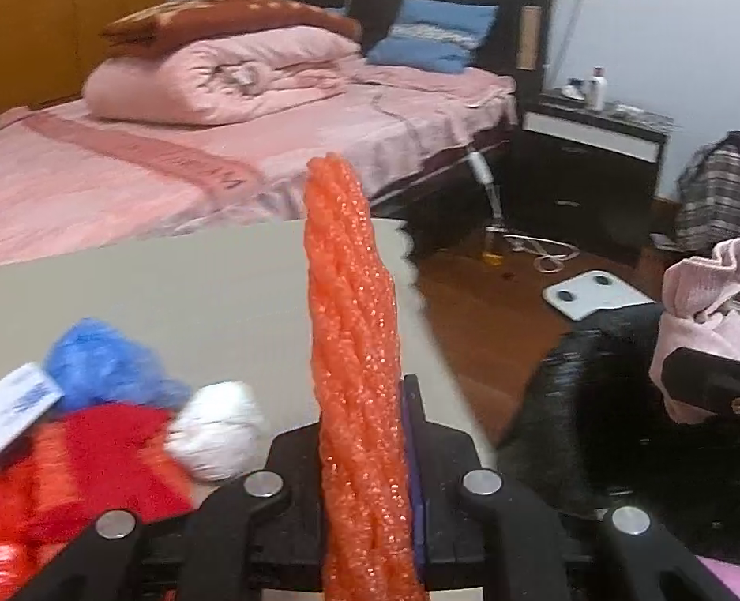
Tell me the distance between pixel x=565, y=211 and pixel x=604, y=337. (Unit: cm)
Around 132.4 cm.
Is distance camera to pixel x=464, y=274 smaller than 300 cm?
Yes.
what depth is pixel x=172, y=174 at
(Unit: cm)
Around 84.7 cm.
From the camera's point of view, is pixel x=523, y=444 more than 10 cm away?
Yes.
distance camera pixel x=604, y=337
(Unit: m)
Around 0.311 m.
